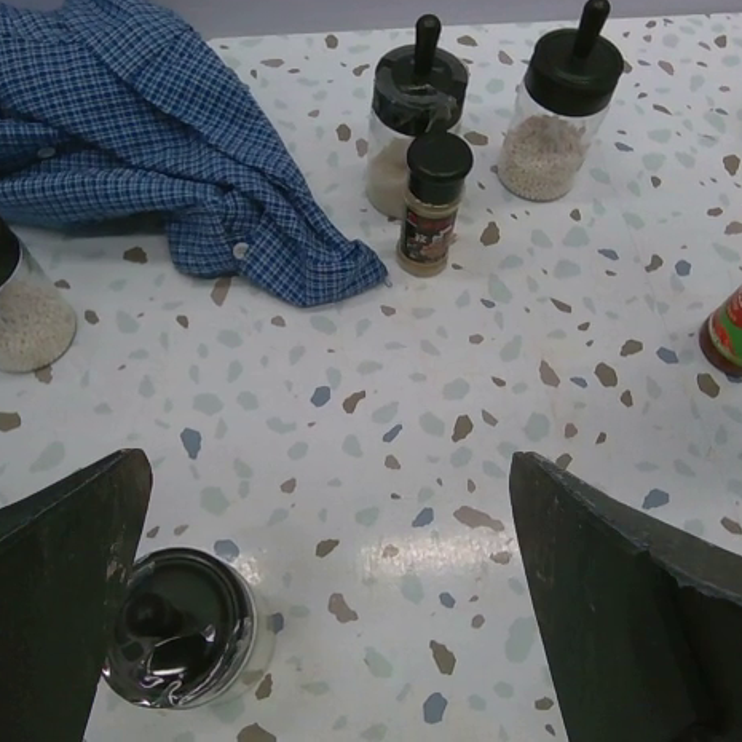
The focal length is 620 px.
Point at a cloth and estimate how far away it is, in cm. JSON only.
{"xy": [77, 115], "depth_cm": 43.3}
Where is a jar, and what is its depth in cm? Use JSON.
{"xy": [573, 71], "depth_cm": 40.8}
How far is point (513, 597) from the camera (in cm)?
36.3
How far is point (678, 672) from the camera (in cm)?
7.3
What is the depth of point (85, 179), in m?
0.411
